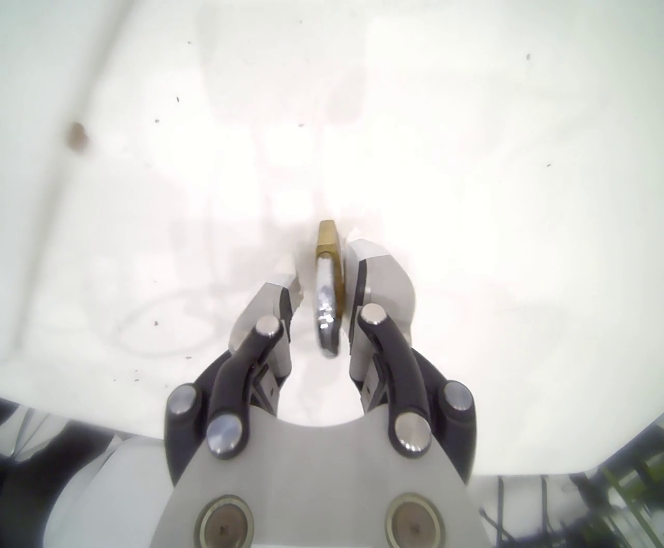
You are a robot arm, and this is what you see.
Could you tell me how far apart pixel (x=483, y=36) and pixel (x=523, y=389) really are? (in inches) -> Close to 9.8 inches.
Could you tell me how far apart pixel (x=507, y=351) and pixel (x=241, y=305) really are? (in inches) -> Close to 7.6 inches.
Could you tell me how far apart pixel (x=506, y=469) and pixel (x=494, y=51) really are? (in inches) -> Close to 15.3 inches.
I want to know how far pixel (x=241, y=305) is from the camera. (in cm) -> 15.2 centimeters.
